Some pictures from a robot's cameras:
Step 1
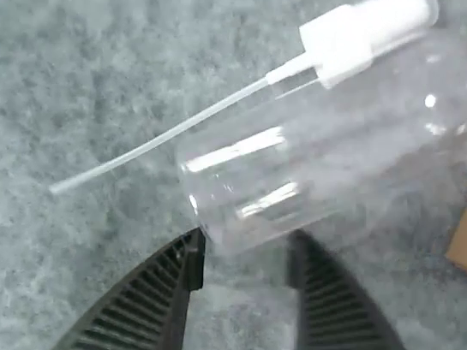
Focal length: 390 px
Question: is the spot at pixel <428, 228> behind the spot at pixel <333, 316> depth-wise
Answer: Yep

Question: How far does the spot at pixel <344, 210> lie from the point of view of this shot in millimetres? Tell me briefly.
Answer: It's roughly 155 mm from the lens.

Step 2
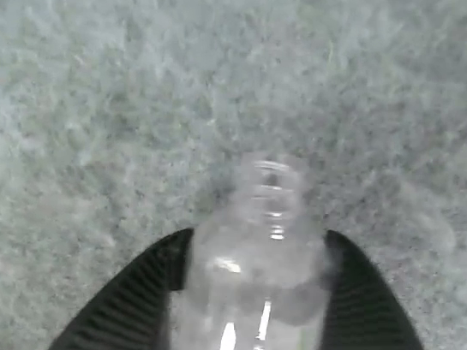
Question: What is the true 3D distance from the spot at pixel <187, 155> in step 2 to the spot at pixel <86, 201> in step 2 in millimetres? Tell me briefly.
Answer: My estimate is 37 mm.

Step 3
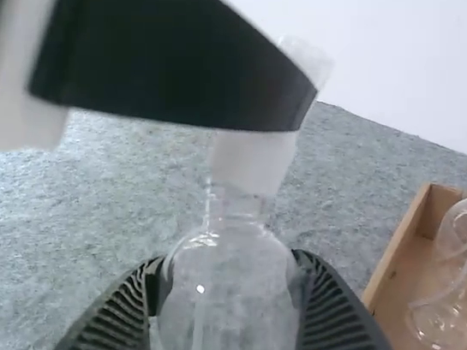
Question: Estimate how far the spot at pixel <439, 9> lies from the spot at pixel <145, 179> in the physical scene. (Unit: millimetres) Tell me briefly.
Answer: My estimate is 340 mm.

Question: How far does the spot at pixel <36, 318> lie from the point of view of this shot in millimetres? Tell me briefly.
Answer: I'd say 257 mm.

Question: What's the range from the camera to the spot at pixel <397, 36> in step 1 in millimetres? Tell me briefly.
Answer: It's 145 mm away.

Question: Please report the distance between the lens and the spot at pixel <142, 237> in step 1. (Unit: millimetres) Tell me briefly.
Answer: 164 mm or so.

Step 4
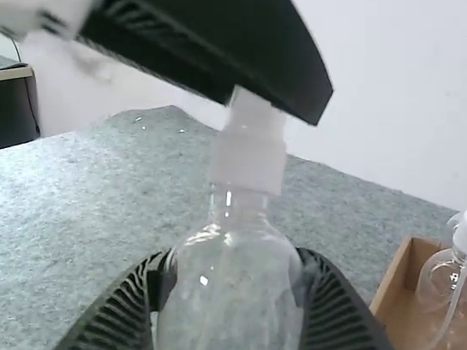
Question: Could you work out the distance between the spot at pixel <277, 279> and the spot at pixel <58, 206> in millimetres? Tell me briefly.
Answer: roughly 371 mm

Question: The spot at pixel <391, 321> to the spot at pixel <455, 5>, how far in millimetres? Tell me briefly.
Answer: Around 310 mm, point to point.

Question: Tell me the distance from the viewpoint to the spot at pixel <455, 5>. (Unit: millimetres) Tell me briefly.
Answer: Roughly 376 mm from the viewpoint.

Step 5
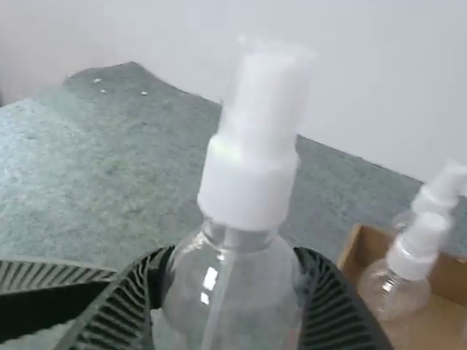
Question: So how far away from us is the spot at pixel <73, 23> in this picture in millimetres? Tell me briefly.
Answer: Its depth is about 731 mm.

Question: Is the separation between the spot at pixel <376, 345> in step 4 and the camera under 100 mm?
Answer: Yep

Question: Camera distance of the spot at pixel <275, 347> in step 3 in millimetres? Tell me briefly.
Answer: Looks like 112 mm.

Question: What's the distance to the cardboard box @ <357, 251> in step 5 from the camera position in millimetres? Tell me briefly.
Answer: That's 334 mm.

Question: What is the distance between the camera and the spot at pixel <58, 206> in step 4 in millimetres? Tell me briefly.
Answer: Its depth is about 421 mm.

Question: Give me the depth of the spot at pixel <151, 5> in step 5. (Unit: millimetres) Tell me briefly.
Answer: Its depth is about 596 mm.

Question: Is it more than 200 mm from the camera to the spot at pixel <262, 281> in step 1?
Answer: Nope

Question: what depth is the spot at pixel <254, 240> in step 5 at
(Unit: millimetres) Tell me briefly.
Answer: Depth: 99 mm.

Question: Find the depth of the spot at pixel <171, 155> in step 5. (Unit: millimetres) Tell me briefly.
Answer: Looks like 489 mm.

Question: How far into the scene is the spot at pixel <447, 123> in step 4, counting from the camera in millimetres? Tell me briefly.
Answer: 420 mm from the camera.

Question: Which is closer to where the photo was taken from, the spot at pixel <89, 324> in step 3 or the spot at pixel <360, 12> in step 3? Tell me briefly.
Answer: The spot at pixel <89, 324> in step 3 is in front.

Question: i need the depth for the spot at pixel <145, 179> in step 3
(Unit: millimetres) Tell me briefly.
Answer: 383 mm from the camera.

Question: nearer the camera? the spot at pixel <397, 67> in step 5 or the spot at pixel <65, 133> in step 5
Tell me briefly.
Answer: I'd say the spot at pixel <397, 67> in step 5.

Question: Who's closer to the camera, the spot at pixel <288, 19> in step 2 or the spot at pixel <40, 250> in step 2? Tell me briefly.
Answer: The closer one is the spot at pixel <288, 19> in step 2.

